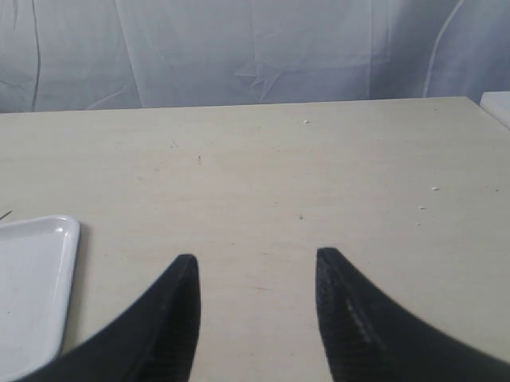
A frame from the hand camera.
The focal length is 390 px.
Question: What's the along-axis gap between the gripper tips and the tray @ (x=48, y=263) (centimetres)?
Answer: 22.3 centimetres

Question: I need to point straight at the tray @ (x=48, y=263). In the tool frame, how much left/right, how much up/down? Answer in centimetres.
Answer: 19.4 centimetres to the left and 13.7 centimetres down

